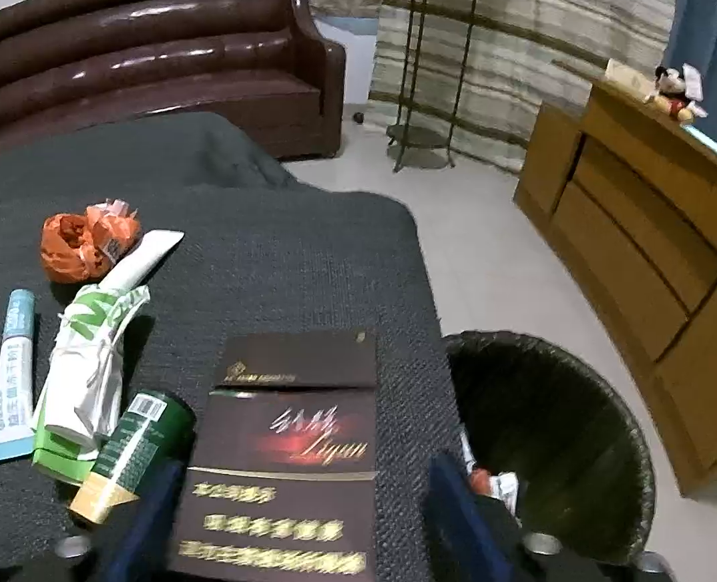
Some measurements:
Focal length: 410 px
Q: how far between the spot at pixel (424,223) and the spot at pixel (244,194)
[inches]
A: A straight line from the spot at pixel (424,223) to the spot at pixel (244,194) would be 48.7 inches long.
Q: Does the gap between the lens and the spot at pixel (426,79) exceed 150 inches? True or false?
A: false
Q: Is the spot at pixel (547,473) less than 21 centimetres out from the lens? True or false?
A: false
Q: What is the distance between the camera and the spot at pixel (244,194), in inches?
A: The distance from the camera to the spot at pixel (244,194) is 10.3 inches.
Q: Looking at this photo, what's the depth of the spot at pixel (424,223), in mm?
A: From the viewpoint of this photo, the spot at pixel (424,223) is 1445 millimetres away.
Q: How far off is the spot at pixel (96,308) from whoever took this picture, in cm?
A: The spot at pixel (96,308) appears at a camera distance of 13.9 centimetres.
